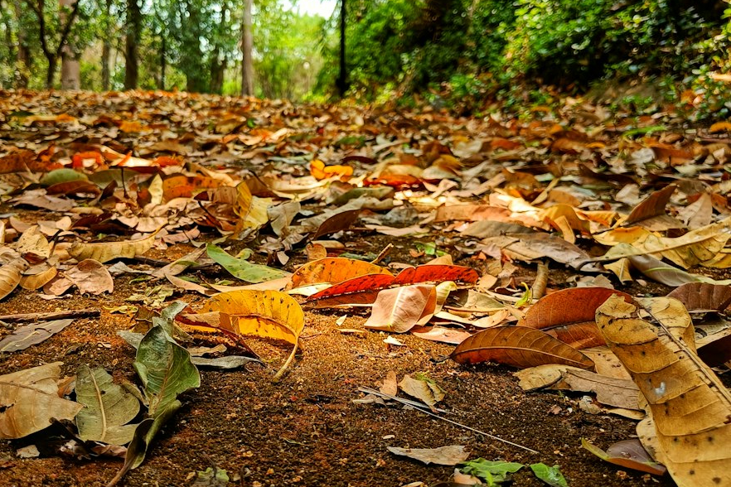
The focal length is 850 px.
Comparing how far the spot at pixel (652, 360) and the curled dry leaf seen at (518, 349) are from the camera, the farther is the curled dry leaf seen at (518, 349).
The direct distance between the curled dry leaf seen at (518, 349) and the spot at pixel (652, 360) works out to 3.8 inches.
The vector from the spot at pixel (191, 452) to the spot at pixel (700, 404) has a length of 8.1 inches.
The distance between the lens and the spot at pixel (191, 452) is 14.1 inches.
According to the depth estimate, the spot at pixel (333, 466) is 13.8 inches from the camera.
